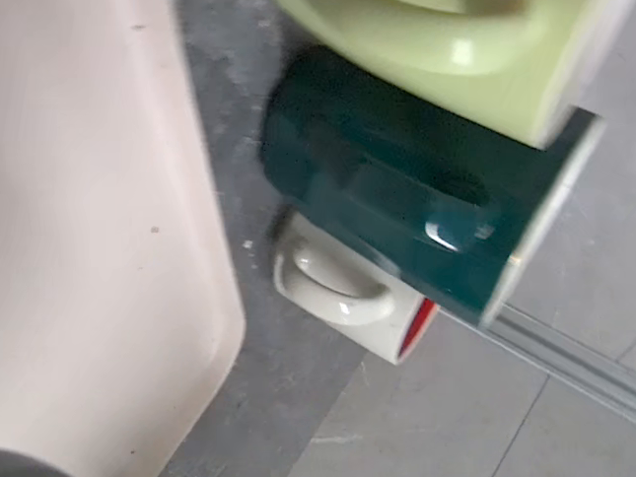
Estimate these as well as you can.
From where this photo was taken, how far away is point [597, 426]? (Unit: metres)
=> Looking through the camera, point [597, 426] is about 0.847 metres away.
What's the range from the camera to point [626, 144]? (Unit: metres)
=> The distance from the camera to point [626, 144] is 0.600 metres.
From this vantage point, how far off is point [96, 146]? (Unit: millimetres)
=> Seen from the camera, point [96, 146] lies at a depth of 192 millimetres.
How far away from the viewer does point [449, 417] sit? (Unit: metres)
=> The range from the camera to point [449, 417] is 0.850 metres.
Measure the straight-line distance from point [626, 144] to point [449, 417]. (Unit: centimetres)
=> Measured point to point, point [626, 144] and point [449, 417] are 37.7 centimetres apart.
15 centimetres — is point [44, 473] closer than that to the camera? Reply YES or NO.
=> YES
